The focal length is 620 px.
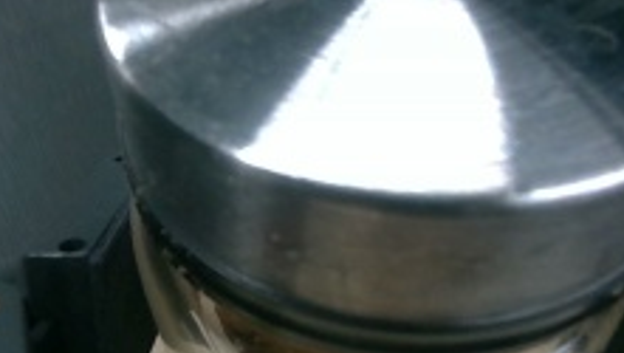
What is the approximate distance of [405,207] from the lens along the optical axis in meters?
0.05

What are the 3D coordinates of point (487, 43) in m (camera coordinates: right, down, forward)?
(0.016, -0.012, 0.057)

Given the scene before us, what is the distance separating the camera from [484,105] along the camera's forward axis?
2.04 inches

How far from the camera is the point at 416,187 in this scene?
4.7 cm

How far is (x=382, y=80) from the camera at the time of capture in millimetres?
54

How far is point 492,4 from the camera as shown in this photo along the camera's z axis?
2.38 inches

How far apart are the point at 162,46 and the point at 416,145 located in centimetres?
2.6

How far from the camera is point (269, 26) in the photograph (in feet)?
0.19

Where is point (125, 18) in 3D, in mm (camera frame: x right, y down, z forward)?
(-19, -16, 60)

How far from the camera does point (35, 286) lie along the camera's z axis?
0.07m

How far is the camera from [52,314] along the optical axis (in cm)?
7.3

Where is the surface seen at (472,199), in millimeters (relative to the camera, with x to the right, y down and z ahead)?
(12, 2, 47)

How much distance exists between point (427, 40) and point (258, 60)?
1.6 cm

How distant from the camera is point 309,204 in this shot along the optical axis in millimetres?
49
